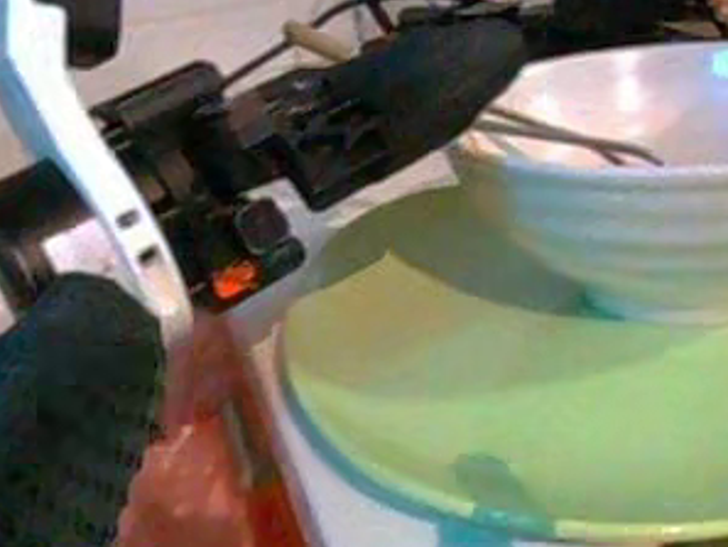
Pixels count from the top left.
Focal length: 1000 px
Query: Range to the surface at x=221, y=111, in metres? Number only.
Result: 0.240
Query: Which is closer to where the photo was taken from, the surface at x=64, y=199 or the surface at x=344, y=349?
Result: surface at x=64, y=199
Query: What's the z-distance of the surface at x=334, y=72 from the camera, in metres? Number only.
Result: 0.245
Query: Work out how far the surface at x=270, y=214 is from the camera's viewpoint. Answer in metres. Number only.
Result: 0.247
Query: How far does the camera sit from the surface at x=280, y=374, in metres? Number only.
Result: 0.307
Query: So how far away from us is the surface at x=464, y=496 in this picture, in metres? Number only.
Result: 0.220
